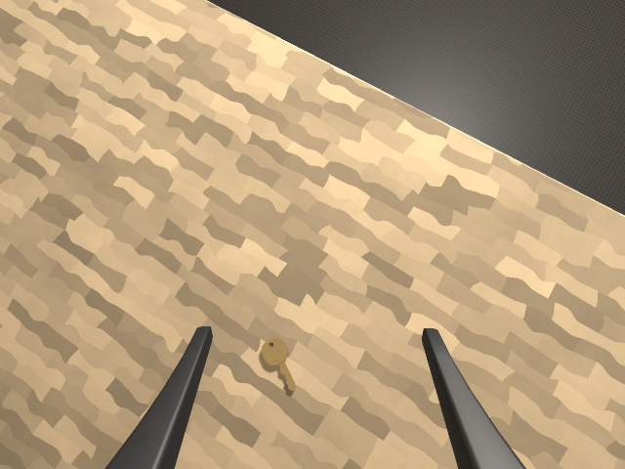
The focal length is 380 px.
Relative to the gripper's fingertips, the key is positioned 3.0 centimeters left, 12.6 centimeters down and 9.4 centimeters forward.
To reach the surface at (190, 45), the hand has to go left.
For the fingers to line up with the surface at (230, 67), the hand should shift 8.1 centimeters left.
Counting only the direction the gripper points, the surface at (580, 317) is ahead of the jaw tips by 10.1 centimeters.
The horizontal offset in the image from the tool tip to the surface at (580, 317) is 19.6 centimeters right.
